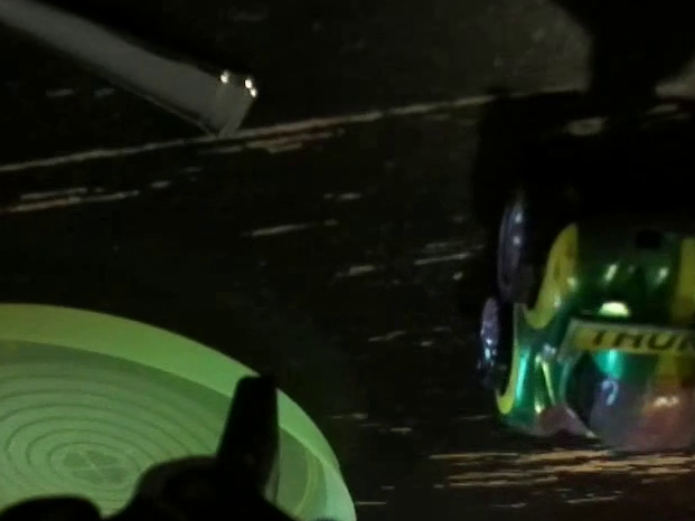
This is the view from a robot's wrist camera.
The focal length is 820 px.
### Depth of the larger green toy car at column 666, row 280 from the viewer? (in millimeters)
It's about 157mm away.

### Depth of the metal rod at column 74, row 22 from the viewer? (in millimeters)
It's about 166mm away.

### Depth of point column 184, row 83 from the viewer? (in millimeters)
It's about 174mm away.

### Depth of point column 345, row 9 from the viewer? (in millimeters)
It's about 164mm away.

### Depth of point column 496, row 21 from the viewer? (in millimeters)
It's about 164mm away.

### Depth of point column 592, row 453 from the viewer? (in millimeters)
It's about 267mm away.

